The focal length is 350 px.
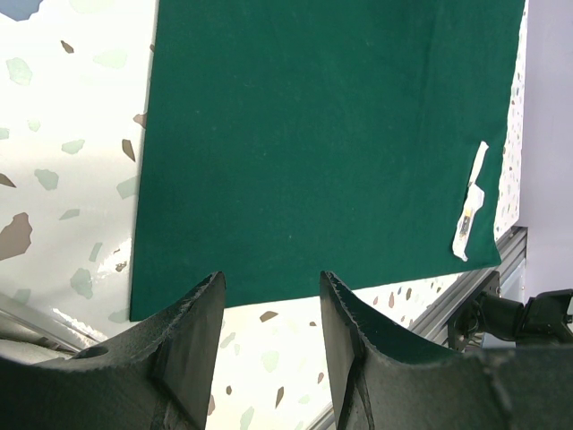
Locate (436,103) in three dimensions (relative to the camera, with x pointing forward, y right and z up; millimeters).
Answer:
(416, 173, 137)

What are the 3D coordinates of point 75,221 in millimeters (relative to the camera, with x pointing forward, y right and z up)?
(175, -110, -2)

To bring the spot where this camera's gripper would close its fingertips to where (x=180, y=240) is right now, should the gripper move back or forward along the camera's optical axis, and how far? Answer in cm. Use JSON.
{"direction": "forward", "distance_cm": 6.6}

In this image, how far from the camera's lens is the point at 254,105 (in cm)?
24.0

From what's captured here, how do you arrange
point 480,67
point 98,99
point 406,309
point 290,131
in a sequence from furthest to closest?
point 480,67 > point 406,309 > point 290,131 > point 98,99

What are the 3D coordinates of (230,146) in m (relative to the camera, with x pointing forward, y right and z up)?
(0.231, -0.041, 0.047)

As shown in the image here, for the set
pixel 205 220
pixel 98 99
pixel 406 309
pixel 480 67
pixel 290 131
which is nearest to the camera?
pixel 98 99

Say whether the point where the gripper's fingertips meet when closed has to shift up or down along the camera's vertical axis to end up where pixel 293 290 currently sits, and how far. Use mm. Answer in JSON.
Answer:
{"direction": "down", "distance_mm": 35}

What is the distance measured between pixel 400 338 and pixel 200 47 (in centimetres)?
20.0

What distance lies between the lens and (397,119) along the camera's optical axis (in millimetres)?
363

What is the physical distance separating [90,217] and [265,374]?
180 millimetres

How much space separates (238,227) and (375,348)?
0.182 meters

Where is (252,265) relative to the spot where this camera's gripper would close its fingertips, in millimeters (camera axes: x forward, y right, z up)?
(106, -21, -10)

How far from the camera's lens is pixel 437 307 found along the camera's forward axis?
496 mm

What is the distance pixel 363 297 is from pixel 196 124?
243 mm

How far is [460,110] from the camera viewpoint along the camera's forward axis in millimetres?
463

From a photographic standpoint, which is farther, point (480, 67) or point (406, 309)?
point (480, 67)

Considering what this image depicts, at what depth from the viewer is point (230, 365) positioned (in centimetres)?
25.3

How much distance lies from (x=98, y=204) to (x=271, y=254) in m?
0.125

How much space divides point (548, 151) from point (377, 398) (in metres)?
0.805

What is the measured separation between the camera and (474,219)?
54.0cm

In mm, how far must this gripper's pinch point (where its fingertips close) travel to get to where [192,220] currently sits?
92

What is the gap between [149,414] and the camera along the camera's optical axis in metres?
0.063

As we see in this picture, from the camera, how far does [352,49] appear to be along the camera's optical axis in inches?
11.89

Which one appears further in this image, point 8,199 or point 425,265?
point 425,265

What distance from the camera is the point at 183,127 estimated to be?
20.8 cm

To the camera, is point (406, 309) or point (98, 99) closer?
point (98, 99)
